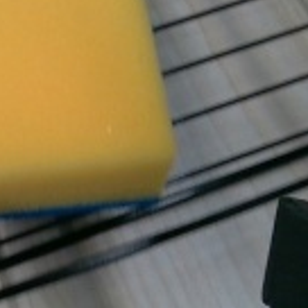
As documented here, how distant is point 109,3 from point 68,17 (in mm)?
12

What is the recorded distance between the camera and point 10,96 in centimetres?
12.0

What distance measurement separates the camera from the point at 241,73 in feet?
0.717

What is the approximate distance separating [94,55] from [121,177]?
33 mm

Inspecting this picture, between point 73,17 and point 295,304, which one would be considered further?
point 73,17

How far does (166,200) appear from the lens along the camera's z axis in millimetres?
189

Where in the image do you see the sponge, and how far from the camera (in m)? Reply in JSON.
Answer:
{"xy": [28, 57], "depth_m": 0.126}

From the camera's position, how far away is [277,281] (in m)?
0.099

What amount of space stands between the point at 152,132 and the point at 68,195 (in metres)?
0.026

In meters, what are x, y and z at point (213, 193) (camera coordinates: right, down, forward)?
(0.021, 0.015, 0.195)

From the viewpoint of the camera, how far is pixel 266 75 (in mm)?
220

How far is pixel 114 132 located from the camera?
12.0 cm

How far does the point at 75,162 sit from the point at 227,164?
0.314 ft

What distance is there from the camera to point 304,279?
9.2cm

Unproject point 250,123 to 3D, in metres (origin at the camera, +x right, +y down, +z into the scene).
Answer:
(0.036, -0.012, 0.210)

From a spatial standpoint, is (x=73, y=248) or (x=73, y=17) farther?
(x=73, y=248)

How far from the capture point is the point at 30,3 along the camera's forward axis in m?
0.133

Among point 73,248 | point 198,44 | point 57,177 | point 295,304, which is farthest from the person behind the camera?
point 198,44
